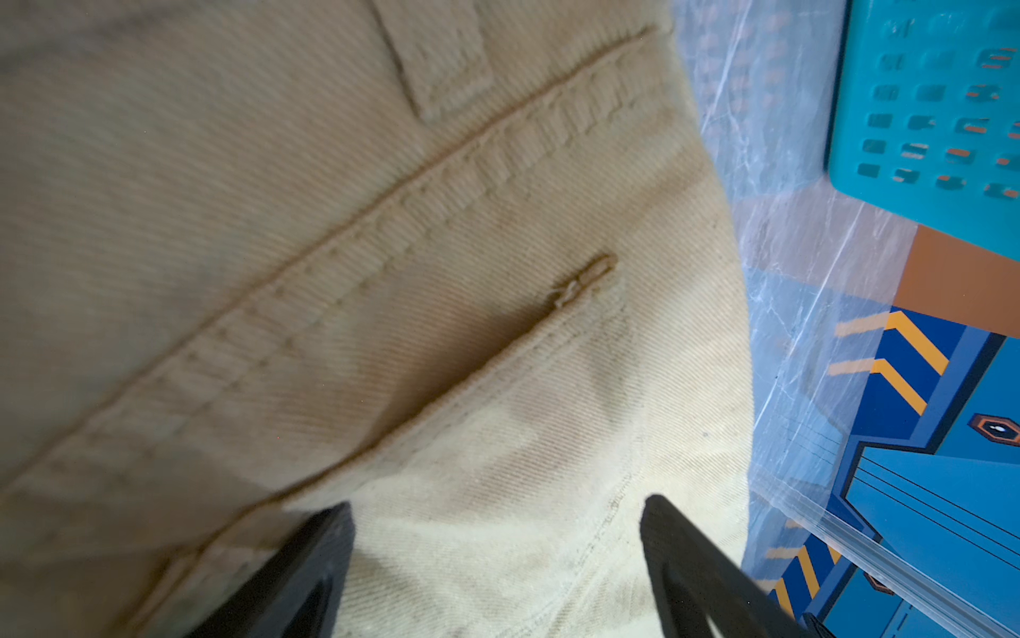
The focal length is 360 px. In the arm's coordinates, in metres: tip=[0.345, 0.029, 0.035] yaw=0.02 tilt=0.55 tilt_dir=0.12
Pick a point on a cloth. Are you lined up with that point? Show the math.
Cloth: pixel (370, 273)
Where the gripper would land: (485, 492)
Offset right in the image: about -0.021 m
Offset up in the image: about 0.062 m
Image right, in the arm's axes = (cos(yaw), sin(yaw)) = (cos(0.02), sin(0.02)) = (1.000, 0.020)
Image up, in the arm's axes = (-sin(yaw), cos(yaw)) = (-0.020, 1.000)
Move = offset right * image right + offset up * image up = -0.021 * (1.000, 0.020) + 0.062 * (-0.020, 1.000) = (-0.022, 0.062) m
Goal = tip + move = (0.345, 0.029) + (-0.022, 0.062) = (0.323, 0.091) m
Distance to move = sqrt((-0.022)^2 + 0.062^2) = 0.066 m
Lined up (within 0.02 m)? 0.066 >= 0.02, so no
